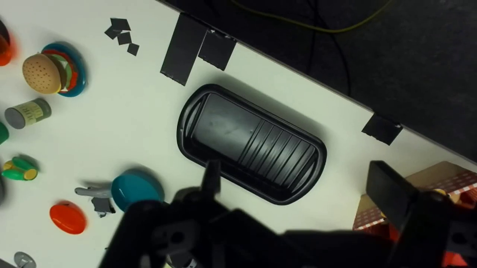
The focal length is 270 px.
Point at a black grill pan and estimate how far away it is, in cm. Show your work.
Pixel: (246, 137)
Edges: (181, 110), (316, 182)
Size in the image = √((316 - 181)² + (182 - 110)²) = 153 px
Real size ≈ 25.7 cm
Depth = focal length · real size / size in the image = 270 · 25.7 / 153 = 45.4 cm
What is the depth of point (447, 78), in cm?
106.8
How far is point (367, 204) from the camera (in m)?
0.455
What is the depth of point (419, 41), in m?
1.043
